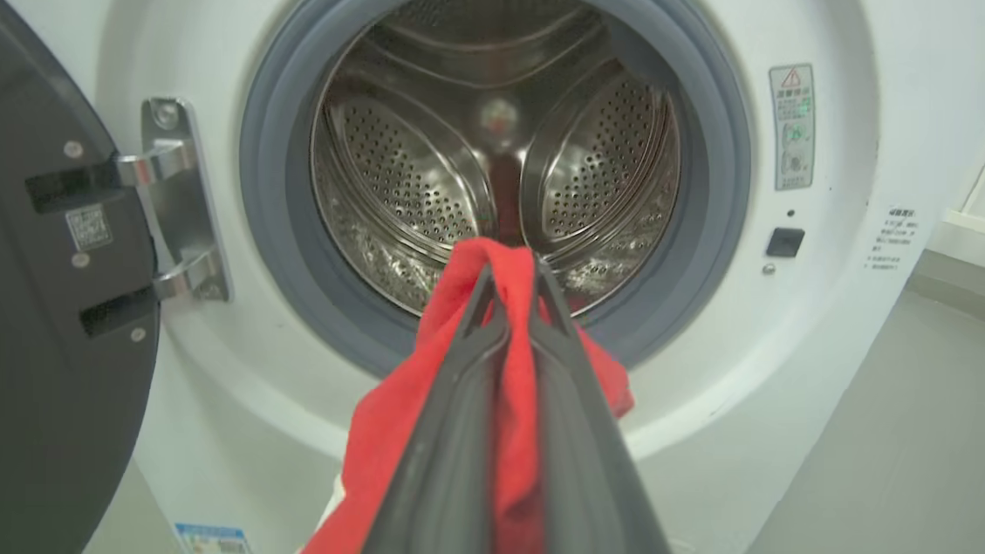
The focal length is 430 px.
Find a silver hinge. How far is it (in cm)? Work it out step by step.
Pixel: (161, 170)
Edge pixels: (145, 100), (187, 295)
Span in pixels = √((187 − 145)² + (295 − 100)²) = 199 px
Physical span ≈ 12.4 cm
Distance = focal length × physical span / span in pixels = 430 × 12.4 / 199 = 26.8 cm
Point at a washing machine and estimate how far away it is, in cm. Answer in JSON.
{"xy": [688, 113], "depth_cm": 28.4}
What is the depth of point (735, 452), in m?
0.384
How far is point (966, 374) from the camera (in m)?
0.954
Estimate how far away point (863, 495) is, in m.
0.661
